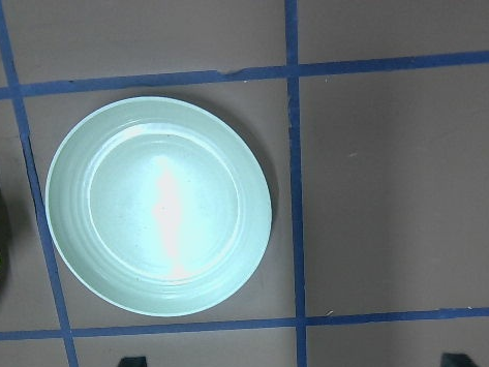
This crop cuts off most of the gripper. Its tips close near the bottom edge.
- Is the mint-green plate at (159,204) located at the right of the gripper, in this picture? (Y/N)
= N
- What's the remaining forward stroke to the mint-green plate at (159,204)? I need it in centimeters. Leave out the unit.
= 28.7
